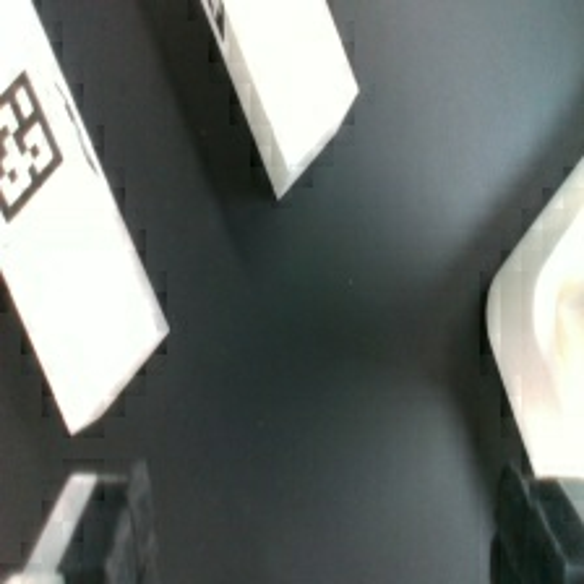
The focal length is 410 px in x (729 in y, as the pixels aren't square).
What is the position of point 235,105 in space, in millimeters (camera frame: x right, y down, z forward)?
(-25, -42, 169)

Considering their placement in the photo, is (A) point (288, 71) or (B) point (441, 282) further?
(B) point (441, 282)

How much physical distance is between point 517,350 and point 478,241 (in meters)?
0.032

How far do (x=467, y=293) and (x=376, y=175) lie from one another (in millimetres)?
50

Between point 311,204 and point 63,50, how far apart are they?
0.335 ft

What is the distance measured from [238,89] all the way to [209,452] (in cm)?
8.2

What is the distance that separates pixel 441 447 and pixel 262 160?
0.103m

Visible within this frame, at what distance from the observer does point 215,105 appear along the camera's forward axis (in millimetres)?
168

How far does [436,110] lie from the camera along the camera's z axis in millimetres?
183

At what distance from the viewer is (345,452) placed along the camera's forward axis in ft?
0.563

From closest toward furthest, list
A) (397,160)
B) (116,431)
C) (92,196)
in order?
1. (92,196)
2. (116,431)
3. (397,160)

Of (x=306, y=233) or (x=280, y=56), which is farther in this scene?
(x=306, y=233)

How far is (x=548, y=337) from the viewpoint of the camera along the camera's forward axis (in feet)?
0.517

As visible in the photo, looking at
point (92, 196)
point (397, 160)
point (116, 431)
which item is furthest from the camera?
point (397, 160)

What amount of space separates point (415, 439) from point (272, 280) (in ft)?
0.237

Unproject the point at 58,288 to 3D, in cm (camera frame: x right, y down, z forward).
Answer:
(-7.3, 0.0, 12.7)

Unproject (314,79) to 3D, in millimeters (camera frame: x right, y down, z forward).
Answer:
(6, -41, 144)

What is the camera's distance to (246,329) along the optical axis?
0.549ft

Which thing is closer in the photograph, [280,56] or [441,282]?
[280,56]

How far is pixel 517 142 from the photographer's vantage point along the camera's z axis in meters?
0.189

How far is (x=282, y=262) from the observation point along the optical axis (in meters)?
0.170

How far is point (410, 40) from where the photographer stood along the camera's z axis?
182 millimetres

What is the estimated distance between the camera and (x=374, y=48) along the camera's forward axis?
0.587ft
